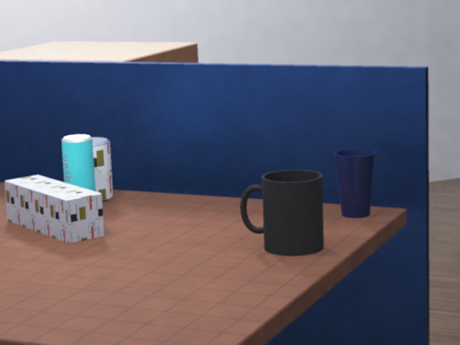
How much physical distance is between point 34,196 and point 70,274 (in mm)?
278

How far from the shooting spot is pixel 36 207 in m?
2.010

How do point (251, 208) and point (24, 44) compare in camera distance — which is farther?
point (24, 44)

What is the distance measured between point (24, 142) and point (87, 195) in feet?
1.908

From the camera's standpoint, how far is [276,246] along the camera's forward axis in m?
1.829

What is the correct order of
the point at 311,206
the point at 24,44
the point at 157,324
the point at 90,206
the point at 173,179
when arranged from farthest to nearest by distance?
the point at 24,44 > the point at 173,179 > the point at 90,206 > the point at 311,206 > the point at 157,324

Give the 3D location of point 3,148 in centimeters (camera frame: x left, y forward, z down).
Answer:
(46.4, 251.2, -4.9)

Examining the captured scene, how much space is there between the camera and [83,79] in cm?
240.1

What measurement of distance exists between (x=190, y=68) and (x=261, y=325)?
87.7cm

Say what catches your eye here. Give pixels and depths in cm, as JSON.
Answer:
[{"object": "cup", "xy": [355, 181], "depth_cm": 201.4}, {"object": "mug", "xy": [289, 212], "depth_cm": 180.9}]

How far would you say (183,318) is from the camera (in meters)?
1.559

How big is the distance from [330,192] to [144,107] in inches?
15.94

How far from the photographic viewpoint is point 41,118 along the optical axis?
2460 millimetres

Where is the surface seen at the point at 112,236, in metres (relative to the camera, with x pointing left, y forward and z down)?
(0.190, 1.973, 0.104)

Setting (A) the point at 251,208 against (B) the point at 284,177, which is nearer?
(B) the point at 284,177

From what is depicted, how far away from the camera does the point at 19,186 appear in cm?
204.6

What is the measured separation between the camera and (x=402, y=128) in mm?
2152

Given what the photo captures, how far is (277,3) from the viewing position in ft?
17.656
